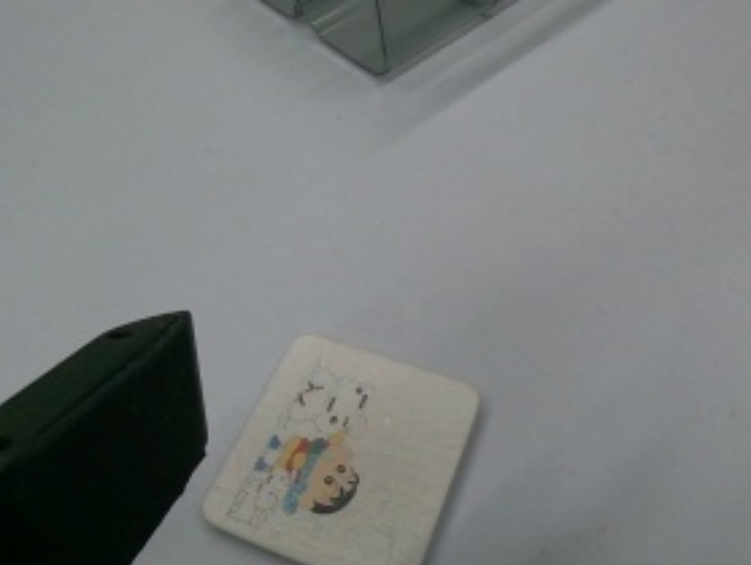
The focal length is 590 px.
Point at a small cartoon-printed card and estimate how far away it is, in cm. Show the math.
Location: (333, 479)
Edge pixels: (303, 561), (377, 358)
Apparent size = √((377 − 303)² + (561 − 358)²) = 216 px
Actual size ≈ 5.5 cm
Depth = focal length × actual size / apparent size = 590 × 5.5 / 216 = 15.0 cm
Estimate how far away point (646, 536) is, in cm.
14.1
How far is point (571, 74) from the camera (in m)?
0.230
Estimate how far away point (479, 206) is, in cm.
19.9
